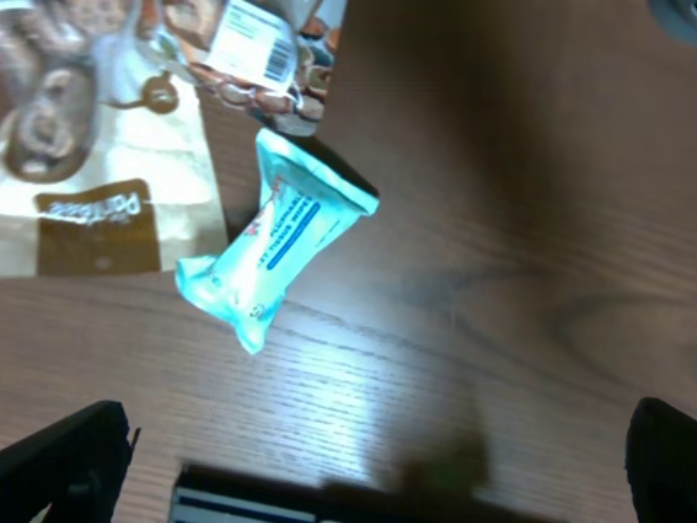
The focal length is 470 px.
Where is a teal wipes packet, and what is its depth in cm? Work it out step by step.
Position in the image: (234, 285)
Opposite edges: (222, 319), (322, 163)
Apparent size = √((322 − 222)² + (319 − 163)²) = 185 px
Real size ≈ 11.6 cm
Distance = focal length × real size / apparent size = 470 × 11.6 / 185 = 29.5 cm
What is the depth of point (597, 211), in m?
0.323
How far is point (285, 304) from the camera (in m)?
0.333
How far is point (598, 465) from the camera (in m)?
0.353
